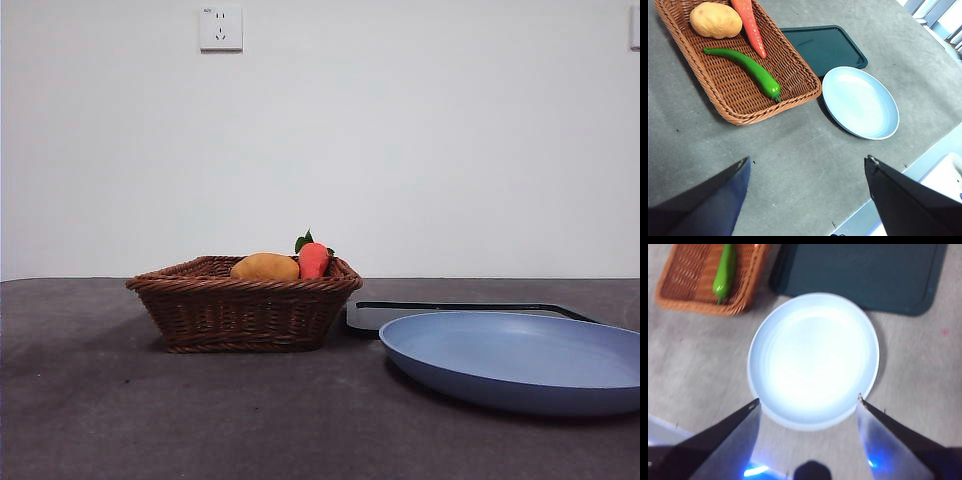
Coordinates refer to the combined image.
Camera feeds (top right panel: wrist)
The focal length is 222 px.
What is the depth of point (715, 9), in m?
0.406
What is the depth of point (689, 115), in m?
0.355
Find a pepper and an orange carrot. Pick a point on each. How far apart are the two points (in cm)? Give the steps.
Pepper: pixel (748, 68), depth: about 40.7 cm
Orange carrot: pixel (749, 24), depth: about 44.7 cm
Offset in the image plane: about 9.6 cm
Depth offset = 44.7 - 40.7 = 4.0 cm
Straight-line distance = sqrt(offset in the image plane^2 + depth offset^2) = sqrt(9.6^2 + 4.0^2) = 10.4 cm
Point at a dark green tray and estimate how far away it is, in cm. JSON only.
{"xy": [824, 46], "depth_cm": 59.4}
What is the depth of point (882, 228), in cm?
37.8
